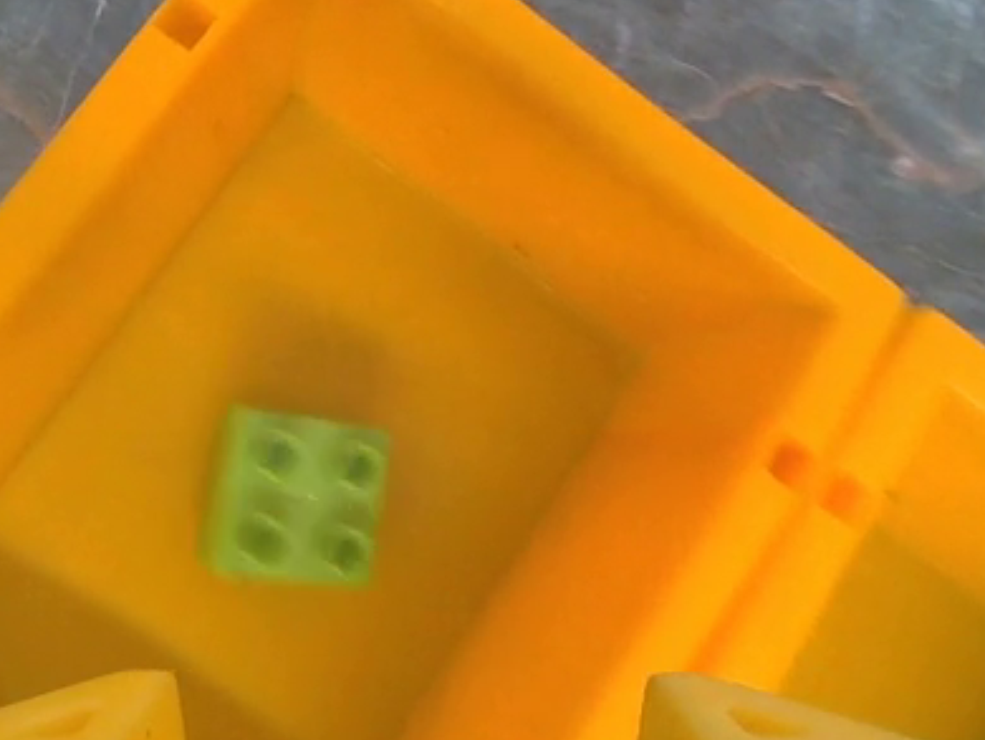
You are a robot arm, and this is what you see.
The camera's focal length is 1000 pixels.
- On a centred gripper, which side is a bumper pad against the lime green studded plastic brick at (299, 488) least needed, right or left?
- Right.
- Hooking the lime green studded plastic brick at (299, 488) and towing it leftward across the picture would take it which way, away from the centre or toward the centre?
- Away from the centre.
